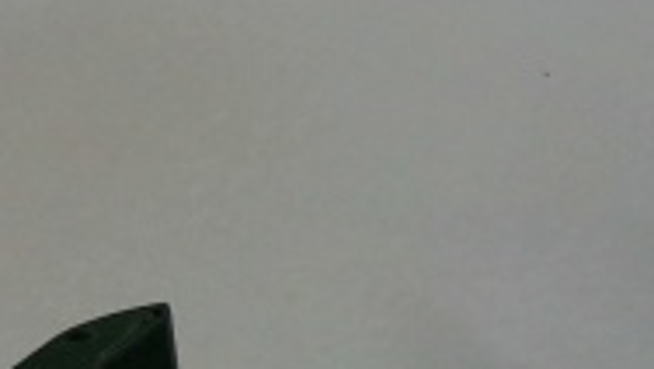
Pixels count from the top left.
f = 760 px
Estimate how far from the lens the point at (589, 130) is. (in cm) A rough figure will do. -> roughly 17 cm
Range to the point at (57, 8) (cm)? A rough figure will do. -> roughly 30 cm
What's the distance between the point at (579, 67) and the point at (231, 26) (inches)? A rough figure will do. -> roughly 5 in
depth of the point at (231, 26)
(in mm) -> roughly 256 mm
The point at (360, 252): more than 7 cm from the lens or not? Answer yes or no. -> yes
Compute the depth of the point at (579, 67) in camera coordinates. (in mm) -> roughly 190 mm
